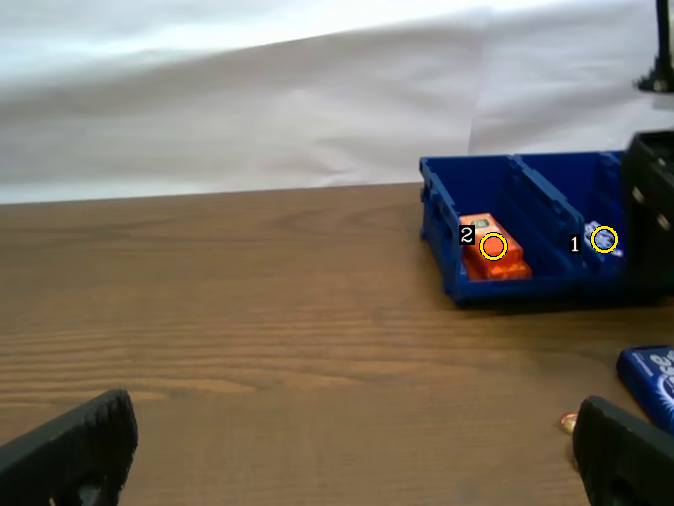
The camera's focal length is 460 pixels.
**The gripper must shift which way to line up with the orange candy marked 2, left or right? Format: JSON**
{"answer": "right"}

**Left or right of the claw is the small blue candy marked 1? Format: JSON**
{"answer": "right"}

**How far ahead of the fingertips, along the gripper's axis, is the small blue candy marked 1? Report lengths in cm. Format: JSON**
{"answer_cm": 34.0}

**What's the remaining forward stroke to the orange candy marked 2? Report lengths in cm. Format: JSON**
{"answer_cm": 29.4}

